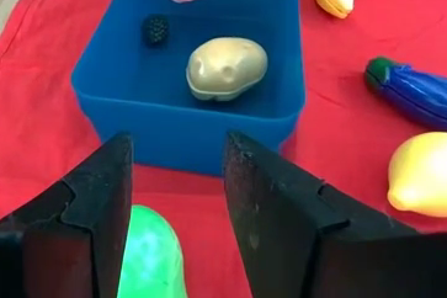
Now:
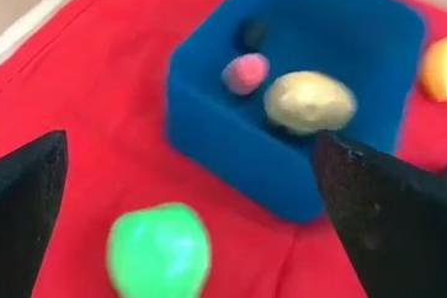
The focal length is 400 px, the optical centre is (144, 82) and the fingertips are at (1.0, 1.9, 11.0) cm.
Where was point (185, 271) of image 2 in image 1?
[157, 265]
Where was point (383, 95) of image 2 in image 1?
[285, 32]
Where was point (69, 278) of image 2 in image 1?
out of view
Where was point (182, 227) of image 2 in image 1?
[140, 226]
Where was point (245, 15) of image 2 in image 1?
[144, 16]
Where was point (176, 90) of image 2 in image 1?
[93, 104]
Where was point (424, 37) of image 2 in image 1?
out of view
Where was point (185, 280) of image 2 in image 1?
[160, 274]
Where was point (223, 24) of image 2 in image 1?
[123, 31]
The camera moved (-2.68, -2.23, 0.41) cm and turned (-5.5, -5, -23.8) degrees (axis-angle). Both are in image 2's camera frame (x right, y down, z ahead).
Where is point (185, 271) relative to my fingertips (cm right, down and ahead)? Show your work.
In image 1: (157, 265)
Lens distortion: small
With the camera's turn undone = (157, 265) rotated by (5.5, 5, 23.8) degrees = (125, 218)
Parallax in x = 125 - 185 = -60 px
Pixels from centre = 125 - 144 = -19 px
Depth = (focal length * move right - pixels from centre * move ahead) / parallax = (400 * (-2.68) - (-19) * 0.41) / (-60) = (-1072 - (-7.79)) / (-60) = -1064.21 / (-60) = 17.7 cm
Right of the camera = (x - centre x) * depth / focal length = (185 - 144) * 17.7 / 400 = 1.8 cm
Down from the camera = (y - centre y) * depth / focal length = (271 - 82) * 17.7 / 400 = 8.4 cm
Offset = (right, down, depth) - fingertips = (1.8, 8.4, 17.7) - (1.0, 1.9, 11.0) = (0.8, 6.5, 6.7) cm
Would closing now pinch that exact spot? no
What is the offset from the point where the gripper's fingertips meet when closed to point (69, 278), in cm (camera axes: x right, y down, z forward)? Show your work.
In image 1: out of view, so can't triangulate
Depth: about 20.0 cm
Right of the camera = (x - centre x) * depth / focal length = (69 - 144) * 20.0 / 400 = -3.8 cm
Down from the camera = (y - centre y) * depth / focal length = (278 - 82) * 20.0 / 400 = 9.8 cm
Offset = (right, down, depth) - fingertips = (-3.8, 9.8, 20.0) - (1.0, 1.9, 11.0) = (-4.8, 7.9, 9.0) cm
Would closing now pinch that exact spot? no
